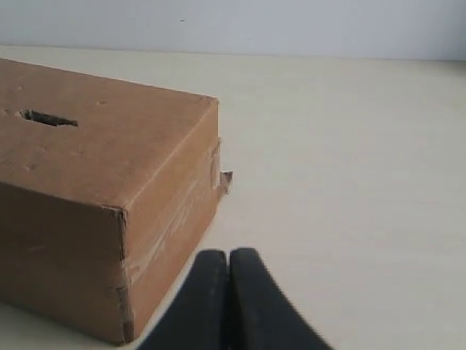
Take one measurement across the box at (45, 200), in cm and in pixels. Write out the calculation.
Real size ~ 16.9 cm
Opposite edges: (26, 307), (69, 71)
Size in the image = sqrt((69 - 26)**2 + (307 - 71)**2) = 240 px
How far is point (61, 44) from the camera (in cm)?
72.5
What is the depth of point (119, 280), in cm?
29.5
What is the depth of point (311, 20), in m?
0.663
